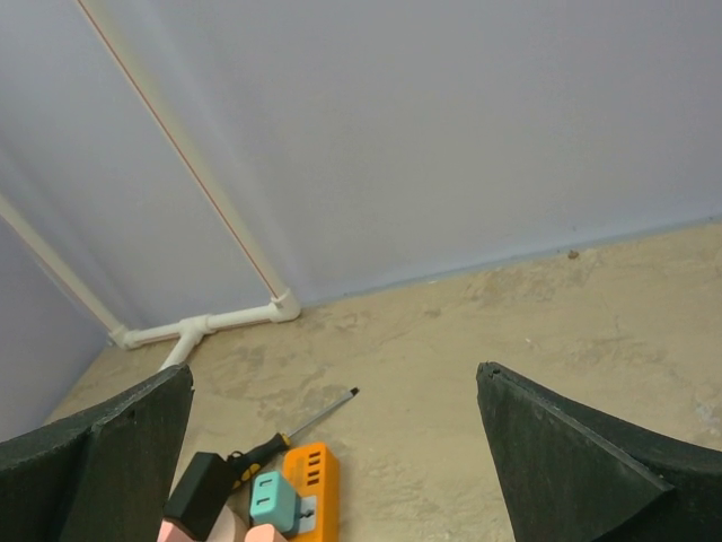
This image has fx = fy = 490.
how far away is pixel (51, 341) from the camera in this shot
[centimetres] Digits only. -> 89.8
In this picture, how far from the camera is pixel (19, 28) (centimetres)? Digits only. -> 62.6
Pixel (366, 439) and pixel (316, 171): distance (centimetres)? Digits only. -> 35.9
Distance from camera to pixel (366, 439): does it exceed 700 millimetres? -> Nope
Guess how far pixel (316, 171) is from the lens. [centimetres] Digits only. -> 67.6
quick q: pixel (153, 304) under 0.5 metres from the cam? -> Nope
